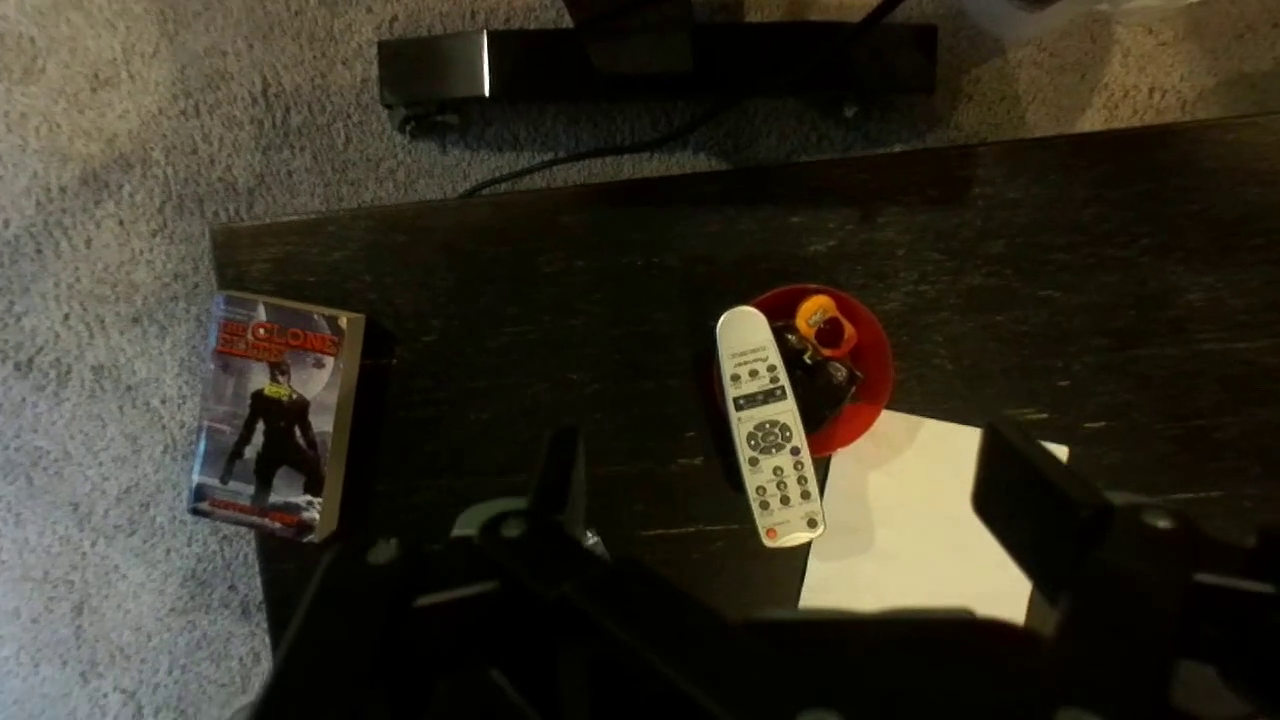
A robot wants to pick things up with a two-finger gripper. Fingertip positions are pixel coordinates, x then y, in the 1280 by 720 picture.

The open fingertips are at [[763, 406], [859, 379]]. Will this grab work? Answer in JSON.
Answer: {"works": false, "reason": "finger_hits_object"}

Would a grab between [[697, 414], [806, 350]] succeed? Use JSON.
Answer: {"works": true}

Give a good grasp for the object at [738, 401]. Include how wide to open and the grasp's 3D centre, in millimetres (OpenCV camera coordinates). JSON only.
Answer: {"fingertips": [[716, 434], [811, 411]], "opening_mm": 67, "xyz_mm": [82, 40, 506]}

